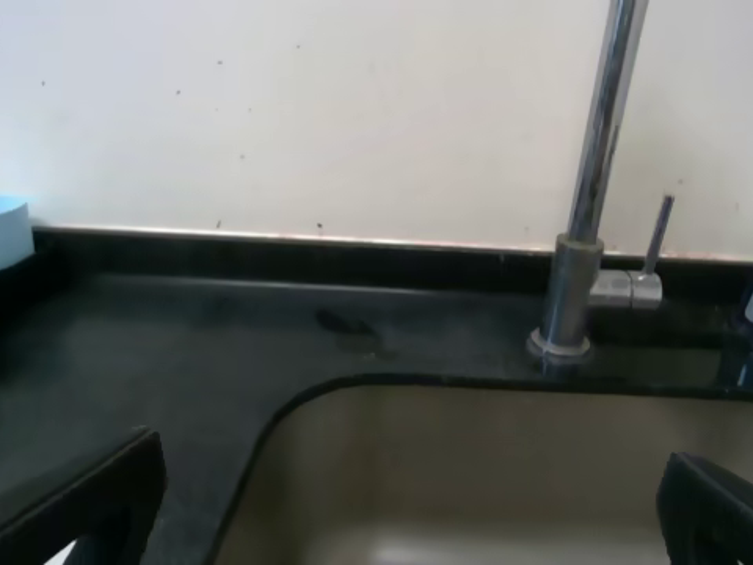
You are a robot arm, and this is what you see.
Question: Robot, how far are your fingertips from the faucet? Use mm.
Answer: approx. 335 millimetres

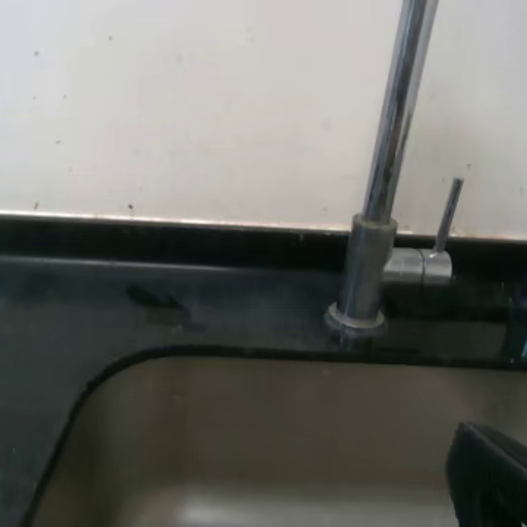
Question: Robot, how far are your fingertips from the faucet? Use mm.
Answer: approx. 336 millimetres

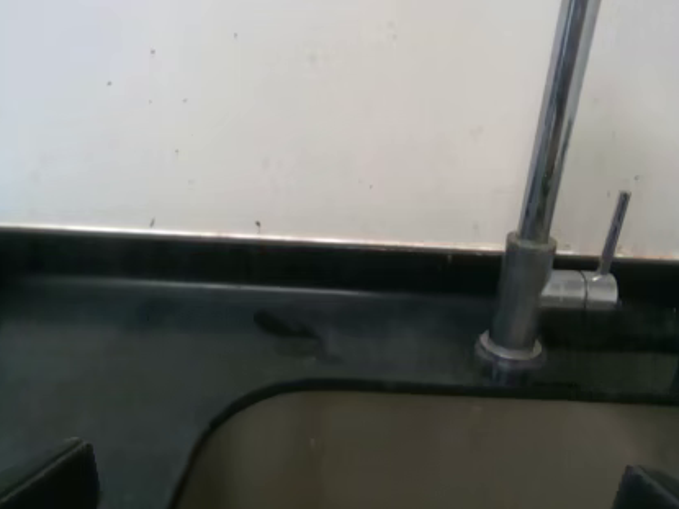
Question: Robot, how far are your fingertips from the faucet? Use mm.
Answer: approx. 336 millimetres

